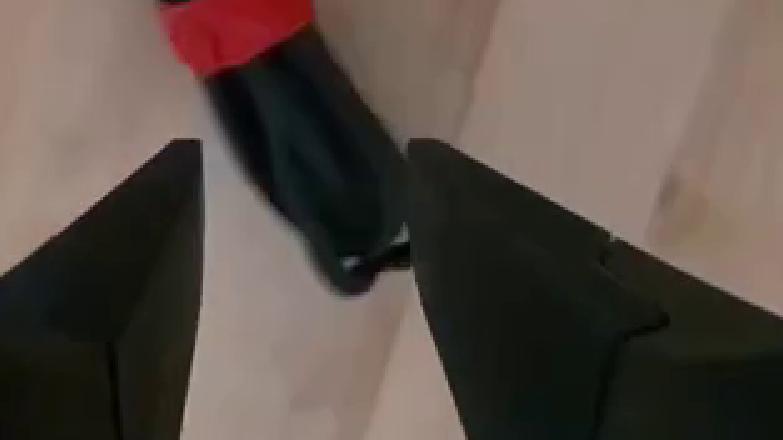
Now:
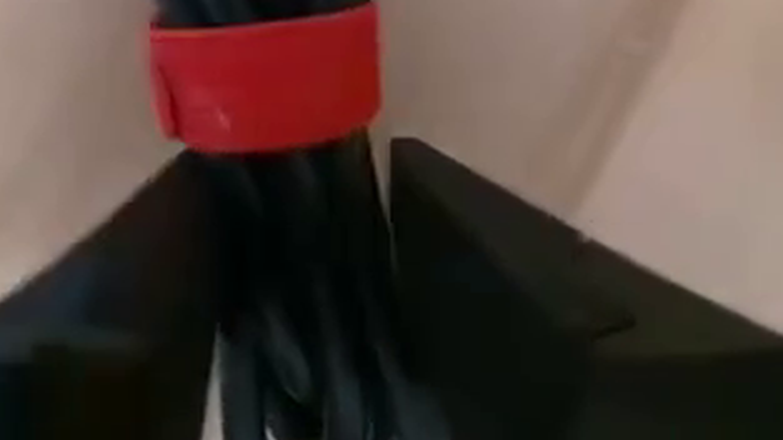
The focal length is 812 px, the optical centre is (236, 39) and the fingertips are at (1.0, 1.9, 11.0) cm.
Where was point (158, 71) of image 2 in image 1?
[171, 34]
